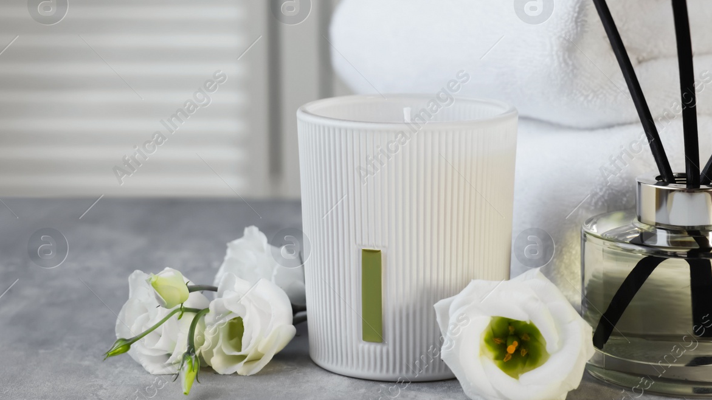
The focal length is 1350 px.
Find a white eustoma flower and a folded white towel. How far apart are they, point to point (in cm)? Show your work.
White eustoma flower: pixel (514, 341), depth ≈ 51.5 cm
Folded white towel: pixel (573, 47), depth ≈ 56.6 cm
Offset in the image plane ≈ 11.9 cm
Depth offset = 56.6 − 51.5 = 5.1 cm
Total distance = √(offset in the image plane² + depth offset²) = √(11.9² + 5.1²) = 12.9 cm
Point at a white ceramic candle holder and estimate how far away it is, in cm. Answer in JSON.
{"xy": [399, 224], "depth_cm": 51.9}
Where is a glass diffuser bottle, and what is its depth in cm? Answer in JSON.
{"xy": [693, 246], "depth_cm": 51.6}
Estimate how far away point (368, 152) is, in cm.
51.3
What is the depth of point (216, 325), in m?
0.54
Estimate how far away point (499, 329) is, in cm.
51.5
